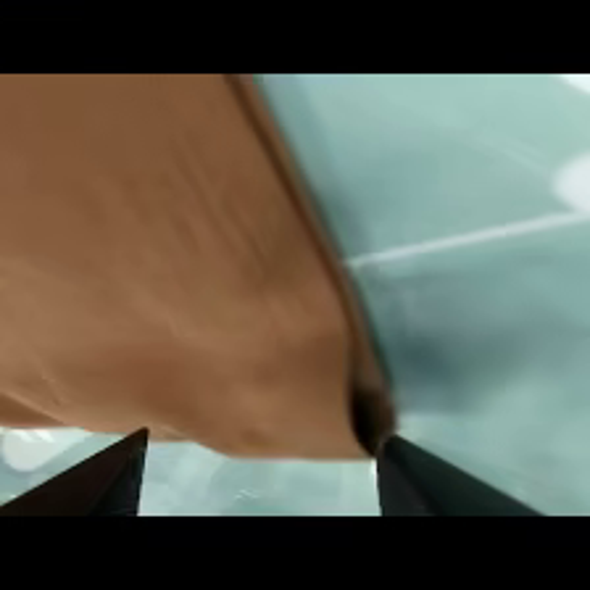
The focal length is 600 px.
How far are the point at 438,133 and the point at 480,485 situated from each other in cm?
8.4

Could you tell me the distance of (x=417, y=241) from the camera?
0.480 feet

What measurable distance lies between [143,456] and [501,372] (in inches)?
4.25

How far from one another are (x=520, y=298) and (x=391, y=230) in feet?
0.11

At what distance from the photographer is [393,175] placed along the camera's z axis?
13.7 centimetres

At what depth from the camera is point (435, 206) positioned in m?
0.14

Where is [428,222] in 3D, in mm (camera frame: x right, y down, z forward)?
(40, -25, 142)

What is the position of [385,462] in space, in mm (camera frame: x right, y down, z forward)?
(39, 41, 182)

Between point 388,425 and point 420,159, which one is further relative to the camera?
point 388,425

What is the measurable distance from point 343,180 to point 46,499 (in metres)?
0.10

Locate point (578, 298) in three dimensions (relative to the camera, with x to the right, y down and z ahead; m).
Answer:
(0.074, -0.007, 0.139)

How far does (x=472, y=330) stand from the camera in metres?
0.16

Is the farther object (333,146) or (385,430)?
(385,430)

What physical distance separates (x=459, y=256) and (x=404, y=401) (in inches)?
2.29

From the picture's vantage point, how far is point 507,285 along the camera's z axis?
0.473ft

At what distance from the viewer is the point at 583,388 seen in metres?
0.15

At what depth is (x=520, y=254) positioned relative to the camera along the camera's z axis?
0.14m

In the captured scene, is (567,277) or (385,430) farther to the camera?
(385,430)

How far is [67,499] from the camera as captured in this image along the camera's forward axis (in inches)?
5.49

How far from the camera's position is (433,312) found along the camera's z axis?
159 mm

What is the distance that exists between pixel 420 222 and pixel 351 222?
0.02 metres
